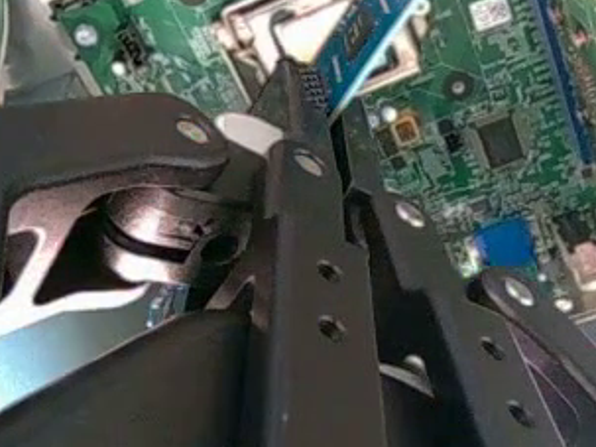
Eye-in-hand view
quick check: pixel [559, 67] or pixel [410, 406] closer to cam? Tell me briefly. Closer: pixel [410, 406]
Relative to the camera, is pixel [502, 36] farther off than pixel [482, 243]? no
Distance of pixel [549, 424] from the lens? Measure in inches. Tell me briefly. 3.6 in from the camera.
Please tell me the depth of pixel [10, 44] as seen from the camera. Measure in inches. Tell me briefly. The depth is 11.5 in.
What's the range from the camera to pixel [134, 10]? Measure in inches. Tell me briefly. It's roughly 10.9 in from the lens.
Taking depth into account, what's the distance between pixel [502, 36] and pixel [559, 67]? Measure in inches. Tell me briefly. Around 0.9 in.
